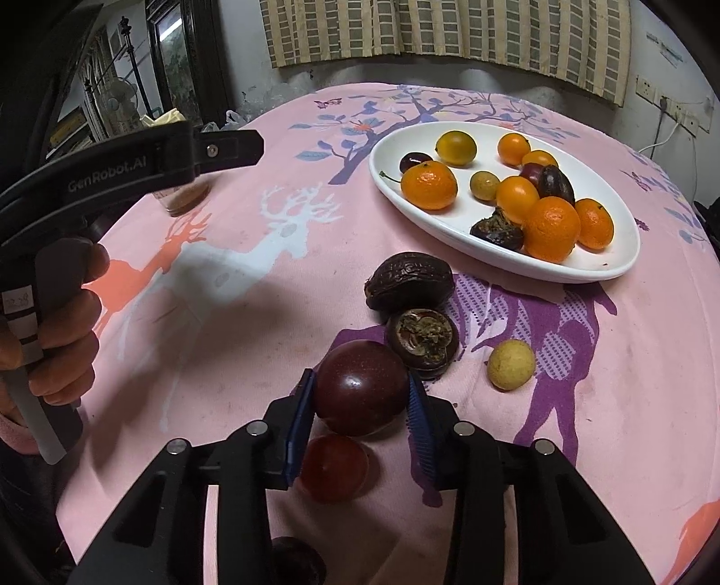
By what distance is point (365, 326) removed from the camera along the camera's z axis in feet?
0.512

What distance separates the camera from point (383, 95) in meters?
0.452

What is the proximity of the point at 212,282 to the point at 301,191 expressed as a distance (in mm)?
125

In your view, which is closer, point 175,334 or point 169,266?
point 175,334

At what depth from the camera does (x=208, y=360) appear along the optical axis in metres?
0.152

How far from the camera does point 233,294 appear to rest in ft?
0.598

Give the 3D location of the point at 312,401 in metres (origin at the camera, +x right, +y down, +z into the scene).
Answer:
(-0.020, 0.038, 0.106)

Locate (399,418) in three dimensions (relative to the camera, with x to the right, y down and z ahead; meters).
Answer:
(0.018, 0.053, 0.125)

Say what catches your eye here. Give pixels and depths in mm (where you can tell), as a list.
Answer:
- cut dark fruit (423, 342): 126 mm
- red fruit (333, 468): 92 mm
- small yellow fruit (511, 365): 114 mm
- dark purple round fruit (360, 387): 100 mm
- white oval plate (450, 225)
- wrinkled dark fruit (410, 281): 129 mm

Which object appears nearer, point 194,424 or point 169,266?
point 194,424

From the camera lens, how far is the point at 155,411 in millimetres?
131

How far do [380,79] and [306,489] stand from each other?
1251mm

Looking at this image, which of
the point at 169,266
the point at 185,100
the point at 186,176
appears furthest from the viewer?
the point at 185,100

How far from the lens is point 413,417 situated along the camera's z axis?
10.3 centimetres

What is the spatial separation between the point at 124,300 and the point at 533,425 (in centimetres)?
33.5

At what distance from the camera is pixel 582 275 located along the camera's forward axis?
117 mm

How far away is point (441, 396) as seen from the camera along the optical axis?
12.8cm

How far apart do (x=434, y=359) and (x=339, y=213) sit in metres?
0.148
